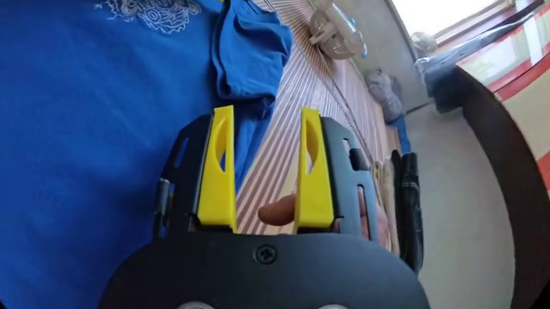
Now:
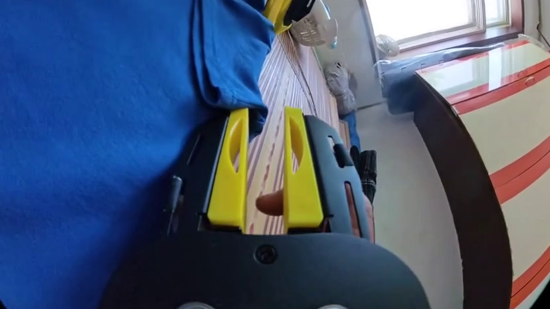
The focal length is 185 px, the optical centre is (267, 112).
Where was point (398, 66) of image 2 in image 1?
[437, 62]
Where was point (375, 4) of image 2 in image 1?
[403, 3]
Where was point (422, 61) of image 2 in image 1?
[460, 51]
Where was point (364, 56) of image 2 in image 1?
[404, 57]
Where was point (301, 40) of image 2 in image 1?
[335, 55]
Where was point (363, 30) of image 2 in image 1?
[397, 31]
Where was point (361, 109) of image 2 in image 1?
[409, 113]
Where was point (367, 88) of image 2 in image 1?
[412, 89]
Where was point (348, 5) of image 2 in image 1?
[376, 10]
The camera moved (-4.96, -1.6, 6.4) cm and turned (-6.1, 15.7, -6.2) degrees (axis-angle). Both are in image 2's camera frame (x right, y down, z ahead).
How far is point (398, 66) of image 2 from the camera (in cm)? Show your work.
Match in image 1: (437, 62)
Lens distortion: too large to triangulate
Estimated depth ≈ 157.0 cm
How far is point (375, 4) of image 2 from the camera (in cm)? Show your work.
Match in image 1: (403, 3)
Lens distortion: too large to triangulate
Estimated depth ≈ 178.4 cm
